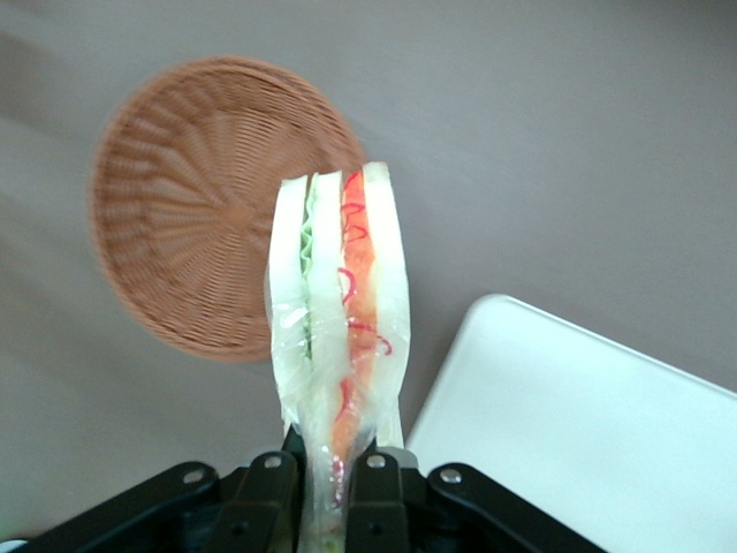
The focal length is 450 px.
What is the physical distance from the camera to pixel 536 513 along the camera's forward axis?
9.6 cm

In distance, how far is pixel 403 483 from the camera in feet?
0.37

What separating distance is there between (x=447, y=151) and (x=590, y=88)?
149 mm

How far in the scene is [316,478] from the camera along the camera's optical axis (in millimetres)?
122

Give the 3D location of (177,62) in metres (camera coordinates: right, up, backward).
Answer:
(-0.206, 0.233, -0.471)

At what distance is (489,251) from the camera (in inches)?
18.25

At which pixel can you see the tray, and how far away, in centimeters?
(576,451), 47.9 centimeters

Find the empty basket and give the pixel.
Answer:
(197, 207)

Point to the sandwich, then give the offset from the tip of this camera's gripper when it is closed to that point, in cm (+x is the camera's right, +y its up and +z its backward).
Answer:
(336,312), offset (0.1, 4.2, 1.6)

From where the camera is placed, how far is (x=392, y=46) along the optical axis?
17.57 inches

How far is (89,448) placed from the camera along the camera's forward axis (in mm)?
545

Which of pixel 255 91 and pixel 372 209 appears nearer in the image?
pixel 372 209

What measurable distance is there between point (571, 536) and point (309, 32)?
48.6cm

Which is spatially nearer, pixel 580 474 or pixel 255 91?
pixel 255 91

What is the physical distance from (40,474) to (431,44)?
0.68 m

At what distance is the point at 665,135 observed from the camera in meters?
0.43

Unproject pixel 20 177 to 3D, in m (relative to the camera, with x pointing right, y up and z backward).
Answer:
(-0.402, 0.119, -0.508)

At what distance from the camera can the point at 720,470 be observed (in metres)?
0.47

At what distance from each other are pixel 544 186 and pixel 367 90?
203 mm
